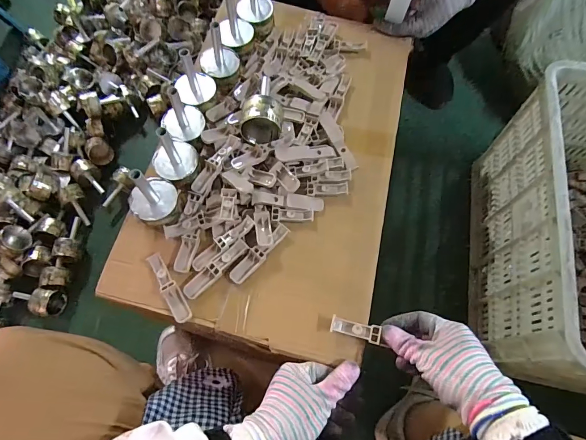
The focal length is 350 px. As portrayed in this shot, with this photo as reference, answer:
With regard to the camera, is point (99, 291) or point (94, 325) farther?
point (94, 325)

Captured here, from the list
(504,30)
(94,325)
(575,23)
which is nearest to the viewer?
(94,325)

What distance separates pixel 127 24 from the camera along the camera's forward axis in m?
1.01

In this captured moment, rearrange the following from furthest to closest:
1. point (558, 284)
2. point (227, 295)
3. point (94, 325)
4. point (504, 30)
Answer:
point (504, 30)
point (94, 325)
point (558, 284)
point (227, 295)

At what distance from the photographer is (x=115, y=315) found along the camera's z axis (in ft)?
2.54

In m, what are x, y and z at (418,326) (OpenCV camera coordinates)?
(0.148, 0.126, 0.411)

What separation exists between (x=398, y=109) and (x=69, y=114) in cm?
89.6

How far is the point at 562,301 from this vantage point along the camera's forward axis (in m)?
0.48

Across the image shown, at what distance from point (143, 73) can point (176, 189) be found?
69.2 cm

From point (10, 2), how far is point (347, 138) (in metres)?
1.45

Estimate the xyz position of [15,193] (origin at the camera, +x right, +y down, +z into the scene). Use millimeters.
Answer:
(-669, -62, 827)

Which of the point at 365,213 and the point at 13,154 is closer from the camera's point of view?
the point at 365,213

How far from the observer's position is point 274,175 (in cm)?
48.9

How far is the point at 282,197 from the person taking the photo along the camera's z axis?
1.602ft

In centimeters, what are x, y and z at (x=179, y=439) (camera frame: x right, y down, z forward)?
(-10.2, 19.7, 30.4)

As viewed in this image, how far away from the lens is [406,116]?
95.1cm

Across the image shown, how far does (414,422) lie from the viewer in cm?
60.6

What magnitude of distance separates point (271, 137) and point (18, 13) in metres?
1.35

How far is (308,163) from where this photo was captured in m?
0.51

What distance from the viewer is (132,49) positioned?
0.95 meters

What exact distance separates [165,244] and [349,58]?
0.43 m

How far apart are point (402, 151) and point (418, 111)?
0.439ft

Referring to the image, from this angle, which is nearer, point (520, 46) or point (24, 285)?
point (24, 285)
